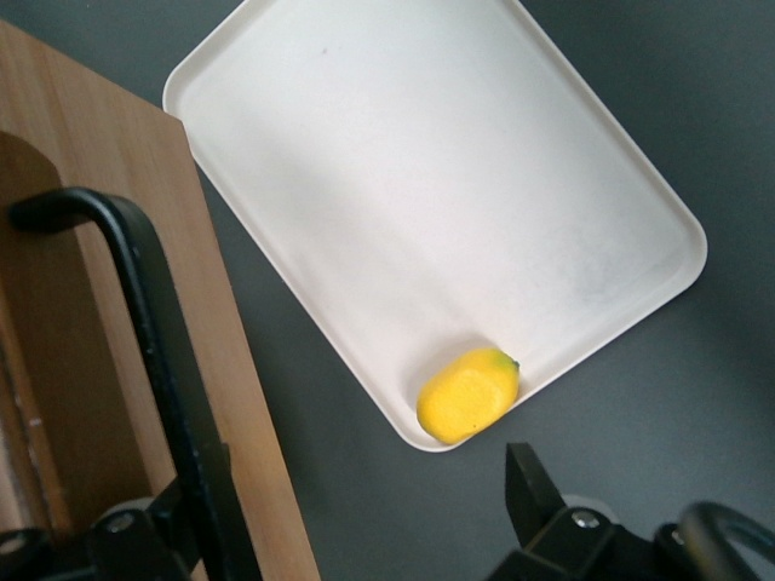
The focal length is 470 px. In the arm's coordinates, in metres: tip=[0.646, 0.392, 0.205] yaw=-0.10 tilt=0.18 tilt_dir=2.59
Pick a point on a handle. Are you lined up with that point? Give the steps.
Handle: pixel (158, 327)
Spot straight below the gripper: (427, 343)
Offset right in the picture ≈ -0.034 m
Offset up in the picture ≈ 0.049 m
Picture right, in the arm's axes = (cos(yaw), sin(yaw)) = (cos(-0.10), sin(-0.10)) = (0.995, -0.100)
Picture up, in the arm's axes = (-sin(yaw), cos(yaw)) = (0.100, 0.995)
Move = offset right × picture right + offset up × picture up = -0.034 × (0.995, -0.100) + 0.049 × (0.100, 0.995) = (-0.029, 0.052) m
Goal = tip + move = (0.646, 0.392) + (-0.029, 0.052) = (0.617, 0.444) m
Length of the move = √((-0.029)² + 0.052²) = 0.060 m
Lined up (within 0.02 m)? 0.060 ≥ 0.02, so no
